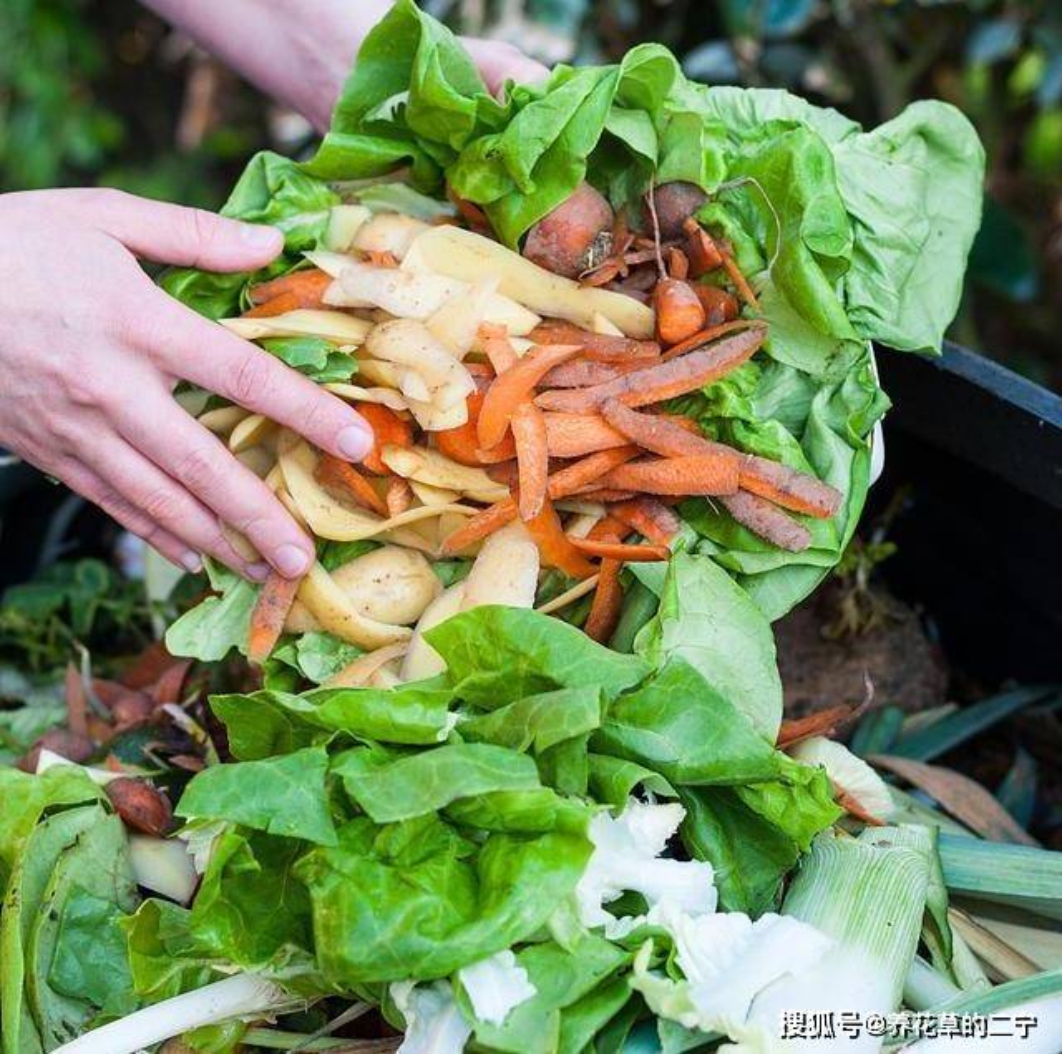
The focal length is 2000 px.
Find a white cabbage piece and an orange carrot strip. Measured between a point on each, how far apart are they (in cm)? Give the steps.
White cabbage piece: at (724, 966), depth ≈ 65.2 cm
Orange carrot strip: at (661, 377), depth ≈ 72.0 cm
Offset across the image ≈ 19.8 cm
Depth offset = 72.0 - 65.2 = 6.8 cm
Straight-line distance = √(offset across the image² + depth offset²) = √(19.8² + 6.8²) = 20.9 cm
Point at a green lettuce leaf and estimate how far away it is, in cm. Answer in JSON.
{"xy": [432, 895], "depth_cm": 62.9}
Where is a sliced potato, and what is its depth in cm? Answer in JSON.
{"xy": [525, 279], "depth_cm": 74.2}
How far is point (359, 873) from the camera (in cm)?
63.4
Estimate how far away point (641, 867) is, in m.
0.662
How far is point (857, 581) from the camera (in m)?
0.901
